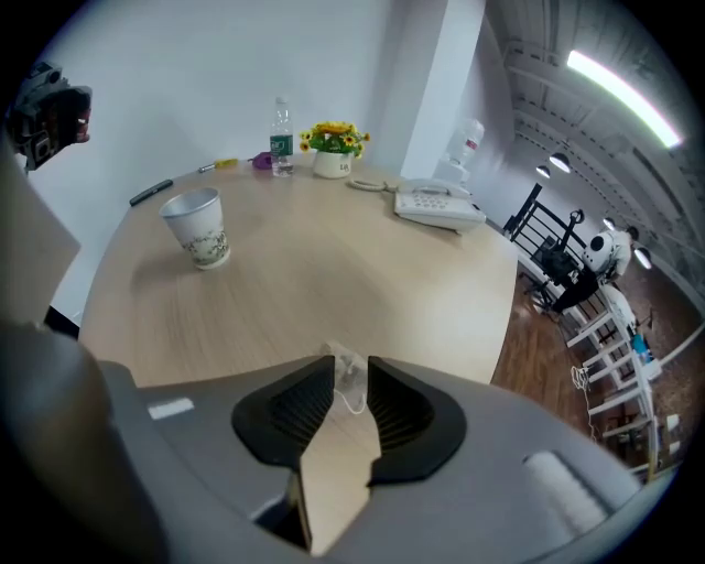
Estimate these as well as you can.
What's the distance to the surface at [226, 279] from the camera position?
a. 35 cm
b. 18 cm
b. 18 cm
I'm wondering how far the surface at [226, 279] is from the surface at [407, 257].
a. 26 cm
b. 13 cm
a. 26 cm
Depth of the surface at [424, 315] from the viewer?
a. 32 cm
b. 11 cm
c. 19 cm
c. 19 cm
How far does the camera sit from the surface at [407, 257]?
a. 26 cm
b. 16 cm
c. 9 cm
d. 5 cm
a. 26 cm
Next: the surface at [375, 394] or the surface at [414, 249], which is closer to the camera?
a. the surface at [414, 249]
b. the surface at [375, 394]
b. the surface at [375, 394]
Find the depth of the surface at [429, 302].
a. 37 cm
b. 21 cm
b. 21 cm
